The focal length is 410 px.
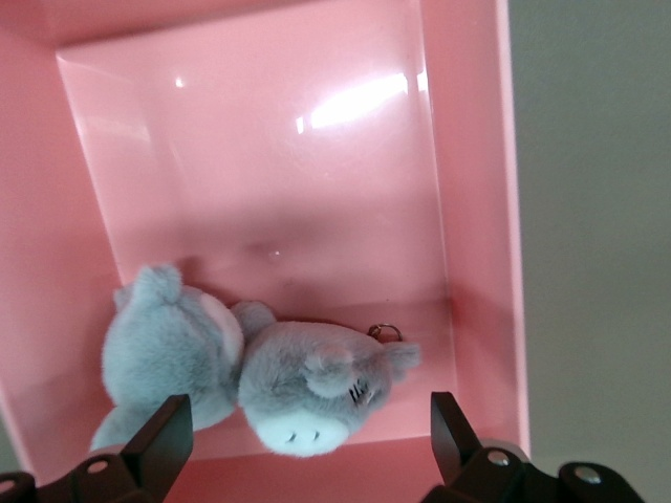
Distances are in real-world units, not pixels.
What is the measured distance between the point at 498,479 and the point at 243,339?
0.583 feet

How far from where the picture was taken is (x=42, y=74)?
0.235 meters

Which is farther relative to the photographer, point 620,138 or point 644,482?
point 644,482

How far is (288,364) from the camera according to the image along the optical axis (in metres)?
0.215

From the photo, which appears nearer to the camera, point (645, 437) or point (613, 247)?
point (613, 247)

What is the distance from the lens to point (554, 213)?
9.82 inches

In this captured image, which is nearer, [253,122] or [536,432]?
[253,122]

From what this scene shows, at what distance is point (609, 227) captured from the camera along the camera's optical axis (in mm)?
251

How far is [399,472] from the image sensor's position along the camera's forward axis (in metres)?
0.269

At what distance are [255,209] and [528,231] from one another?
17.2cm

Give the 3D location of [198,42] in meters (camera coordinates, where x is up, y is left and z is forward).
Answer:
(0.122, 0.081, 0.233)

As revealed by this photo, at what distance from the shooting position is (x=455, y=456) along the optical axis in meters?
0.116

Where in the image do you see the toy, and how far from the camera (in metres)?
(257,373), 0.219 metres

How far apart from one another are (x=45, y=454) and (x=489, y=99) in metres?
0.272

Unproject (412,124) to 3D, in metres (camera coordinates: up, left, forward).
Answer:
(0.076, -0.044, 0.239)

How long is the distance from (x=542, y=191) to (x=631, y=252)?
0.071 m

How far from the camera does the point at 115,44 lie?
0.235 m

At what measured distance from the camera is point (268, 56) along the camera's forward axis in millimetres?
234

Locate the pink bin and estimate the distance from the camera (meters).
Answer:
(476, 220), 0.191 meters
